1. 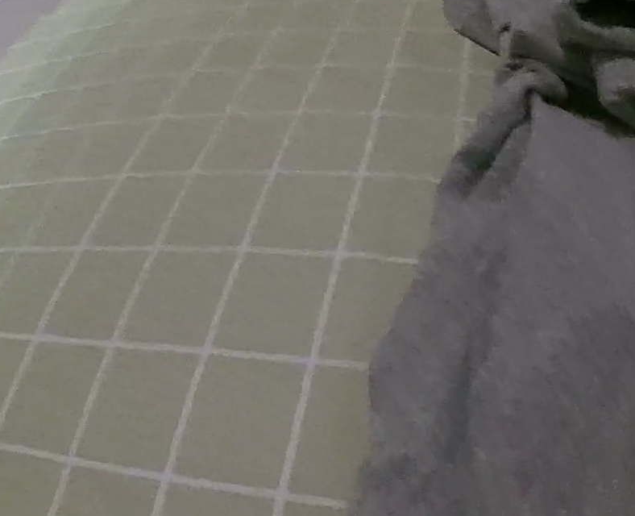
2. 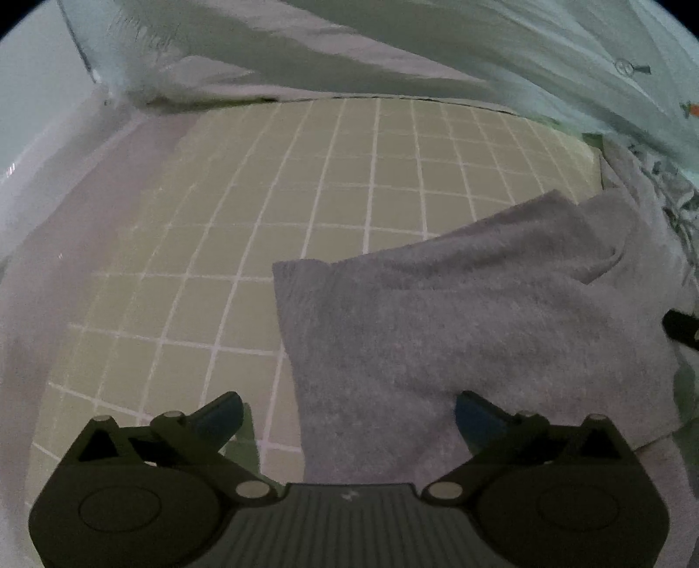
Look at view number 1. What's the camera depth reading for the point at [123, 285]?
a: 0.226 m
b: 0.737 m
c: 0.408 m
a: 0.226 m
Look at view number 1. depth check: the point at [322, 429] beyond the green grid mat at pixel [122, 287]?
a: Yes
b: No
b: No
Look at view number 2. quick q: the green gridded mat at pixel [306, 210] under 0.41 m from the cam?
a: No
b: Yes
b: Yes
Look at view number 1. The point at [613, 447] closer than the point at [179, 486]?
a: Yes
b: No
a: Yes
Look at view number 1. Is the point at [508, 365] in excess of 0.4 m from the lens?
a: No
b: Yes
a: No
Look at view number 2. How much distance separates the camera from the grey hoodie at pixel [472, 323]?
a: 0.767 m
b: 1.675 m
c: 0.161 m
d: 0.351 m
c: 0.161 m
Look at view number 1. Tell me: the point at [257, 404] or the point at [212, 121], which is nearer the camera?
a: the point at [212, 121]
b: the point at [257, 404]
b: the point at [257, 404]
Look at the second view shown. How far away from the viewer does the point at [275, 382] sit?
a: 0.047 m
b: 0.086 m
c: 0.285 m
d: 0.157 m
d: 0.157 m
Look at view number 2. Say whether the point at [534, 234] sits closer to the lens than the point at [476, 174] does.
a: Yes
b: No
a: Yes
